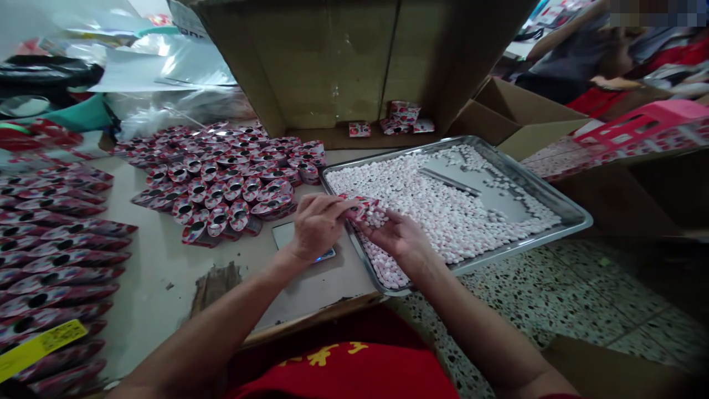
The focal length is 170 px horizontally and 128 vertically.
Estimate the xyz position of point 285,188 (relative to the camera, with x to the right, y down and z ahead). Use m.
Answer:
(-0.148, -0.032, 0.405)

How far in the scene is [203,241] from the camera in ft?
1.11

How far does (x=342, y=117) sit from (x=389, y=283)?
0.62 metres

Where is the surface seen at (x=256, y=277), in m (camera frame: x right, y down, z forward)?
(-0.134, 0.151, 0.250)

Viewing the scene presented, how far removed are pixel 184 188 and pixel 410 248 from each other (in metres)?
0.49

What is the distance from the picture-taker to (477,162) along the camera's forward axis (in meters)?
0.50

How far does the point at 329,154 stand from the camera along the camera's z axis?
532mm

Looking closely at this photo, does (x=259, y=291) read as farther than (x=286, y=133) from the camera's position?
No

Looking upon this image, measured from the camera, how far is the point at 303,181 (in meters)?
0.46

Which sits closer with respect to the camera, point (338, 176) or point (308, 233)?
point (308, 233)

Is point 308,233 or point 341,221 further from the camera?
point 341,221

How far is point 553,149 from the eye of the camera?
174.3cm

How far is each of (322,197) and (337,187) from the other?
0.20 meters

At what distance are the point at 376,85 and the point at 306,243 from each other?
22.72 inches

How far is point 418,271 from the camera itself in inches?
9.86

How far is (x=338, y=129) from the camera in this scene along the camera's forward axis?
598mm

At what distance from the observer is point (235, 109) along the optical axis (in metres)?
0.60

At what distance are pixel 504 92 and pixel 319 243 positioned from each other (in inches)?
38.66

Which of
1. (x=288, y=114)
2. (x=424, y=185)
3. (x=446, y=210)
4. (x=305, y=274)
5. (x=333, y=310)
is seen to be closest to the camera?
(x=333, y=310)

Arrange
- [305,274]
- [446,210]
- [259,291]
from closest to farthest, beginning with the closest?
[259,291] < [305,274] < [446,210]

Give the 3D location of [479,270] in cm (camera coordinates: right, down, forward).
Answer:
(80.8, 59.1, 106.7)

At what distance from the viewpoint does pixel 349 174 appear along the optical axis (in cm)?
46.8

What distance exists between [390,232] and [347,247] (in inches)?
4.39
